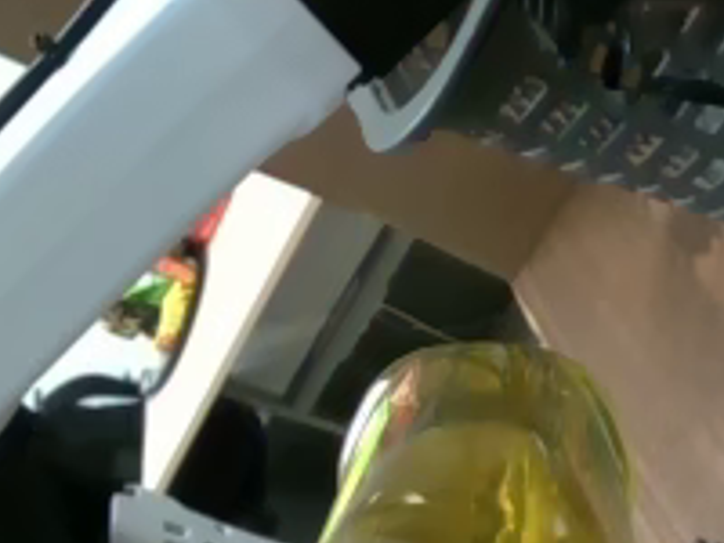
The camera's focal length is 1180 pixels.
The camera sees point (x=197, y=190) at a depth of 32cm.
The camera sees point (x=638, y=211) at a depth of 87cm.
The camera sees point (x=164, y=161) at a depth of 31cm.
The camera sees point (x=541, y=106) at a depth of 53cm.
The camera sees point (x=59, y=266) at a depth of 32cm.
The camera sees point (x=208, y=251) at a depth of 257cm.
